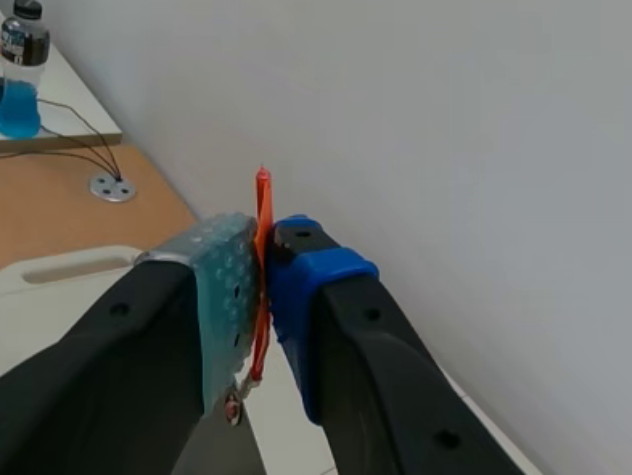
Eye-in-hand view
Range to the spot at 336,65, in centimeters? 77.0
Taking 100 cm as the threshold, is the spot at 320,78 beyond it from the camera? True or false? false
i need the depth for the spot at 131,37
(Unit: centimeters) 111.1
